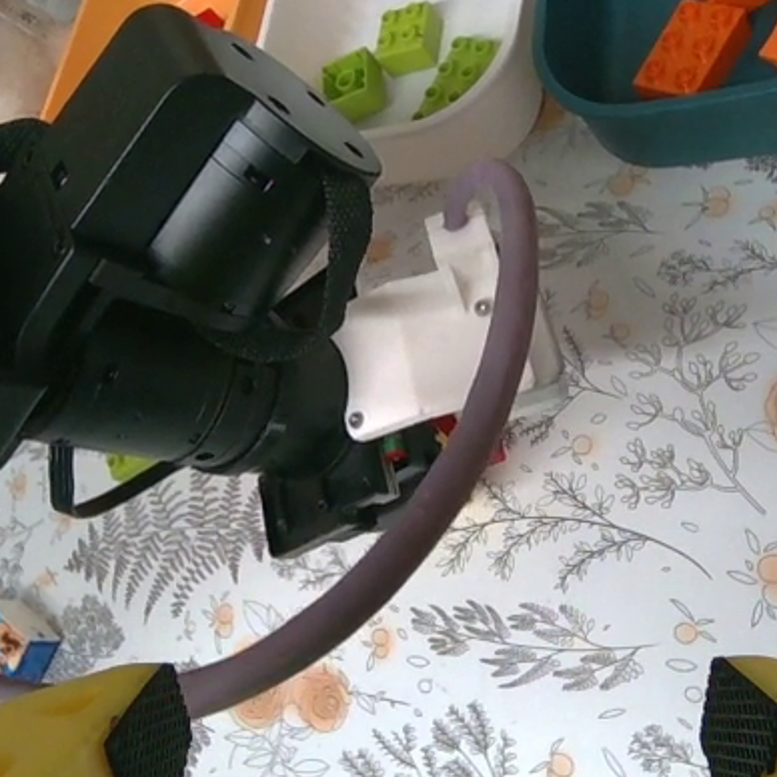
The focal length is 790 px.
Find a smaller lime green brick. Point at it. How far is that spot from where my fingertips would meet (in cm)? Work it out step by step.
Where the fingertips would meet: pixel (446, 695), depth ~ 9.3 cm
Smaller lime green brick: pixel (411, 37), depth ~ 43.7 cm
Ahead = object depth - fingertip depth = 43.7 - 9.3 = 34.4 cm
Right of the fingertips ~ -1.5 cm
Down from the fingertips ~ -23.8 cm
Straight-line distance = sqrt(ahead**2 + right**2 + down**2) = sqrt(34.4**2 + (-1.5)**2 + (-23.8)**2) = 41.9 cm
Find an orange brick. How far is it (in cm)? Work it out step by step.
Pixel: (699, 47)
Opposite edges: (662, 34), (728, 73)
Size in pixels = sqrt((728 - 662)**2 + (73 - 34)**2) = 77 px
Real size ~ 3.5 cm
Distance from the camera = focal length * real size / size in pixels = 790 * 3.5 / 77 = 35.9 cm
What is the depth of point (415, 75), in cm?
45.9
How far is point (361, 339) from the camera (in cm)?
26.8
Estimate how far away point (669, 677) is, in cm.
30.4
